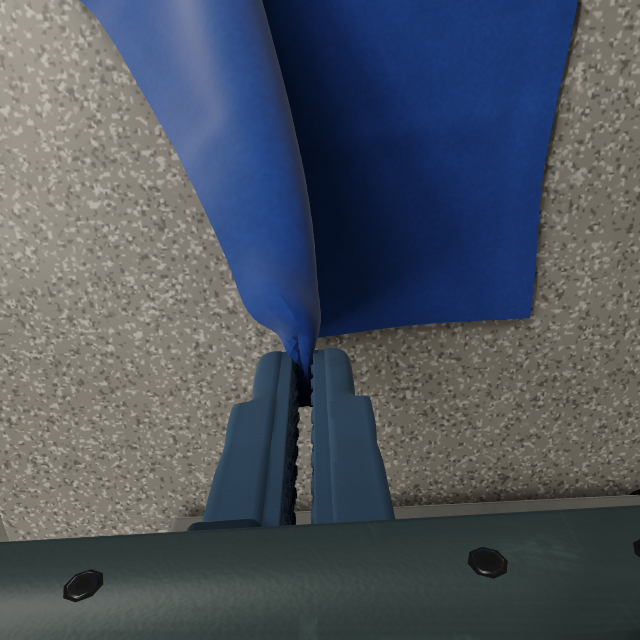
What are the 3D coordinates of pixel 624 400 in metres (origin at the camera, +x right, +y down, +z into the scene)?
(0.197, 0.052, 0.345)

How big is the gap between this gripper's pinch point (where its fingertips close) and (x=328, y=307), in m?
0.154

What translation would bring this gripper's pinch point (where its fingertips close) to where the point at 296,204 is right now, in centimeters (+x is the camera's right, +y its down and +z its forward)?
(-0.3, -5.5, 0.7)

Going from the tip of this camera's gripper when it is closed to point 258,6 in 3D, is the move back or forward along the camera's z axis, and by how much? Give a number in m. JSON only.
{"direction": "forward", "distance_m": 0.035}

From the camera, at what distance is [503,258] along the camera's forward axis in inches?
11.99

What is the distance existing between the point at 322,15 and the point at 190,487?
29.8 centimetres

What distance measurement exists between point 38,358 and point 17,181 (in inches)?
4.20

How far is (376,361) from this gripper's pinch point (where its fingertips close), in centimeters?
17.4

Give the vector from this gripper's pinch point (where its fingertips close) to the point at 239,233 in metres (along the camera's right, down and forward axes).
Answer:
(-0.021, -0.045, 0.006)

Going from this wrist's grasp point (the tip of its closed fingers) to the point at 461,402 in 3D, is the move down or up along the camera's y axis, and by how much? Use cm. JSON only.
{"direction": "down", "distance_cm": 3.5}

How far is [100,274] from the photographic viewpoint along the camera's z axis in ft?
1.014

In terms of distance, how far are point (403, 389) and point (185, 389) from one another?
0.138 metres

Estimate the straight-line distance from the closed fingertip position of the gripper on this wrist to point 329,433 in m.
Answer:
0.047

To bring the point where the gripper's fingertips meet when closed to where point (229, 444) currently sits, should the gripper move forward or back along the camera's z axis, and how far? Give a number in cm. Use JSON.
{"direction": "back", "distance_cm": 4.7}

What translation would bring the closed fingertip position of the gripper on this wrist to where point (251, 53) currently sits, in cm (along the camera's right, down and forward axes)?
(-2.0, -11.1, 2.4)

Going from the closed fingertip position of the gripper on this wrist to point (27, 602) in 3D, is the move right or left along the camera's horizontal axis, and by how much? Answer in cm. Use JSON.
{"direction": "left", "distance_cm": 3.1}

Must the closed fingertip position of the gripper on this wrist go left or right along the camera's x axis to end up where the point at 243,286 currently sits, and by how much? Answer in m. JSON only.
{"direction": "left", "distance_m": 0.018}

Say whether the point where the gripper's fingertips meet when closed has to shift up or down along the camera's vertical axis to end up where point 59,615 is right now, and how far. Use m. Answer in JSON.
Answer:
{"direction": "down", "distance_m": 0.017}

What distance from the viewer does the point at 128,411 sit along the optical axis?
34.3 cm

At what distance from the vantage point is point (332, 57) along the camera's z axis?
26.5 centimetres
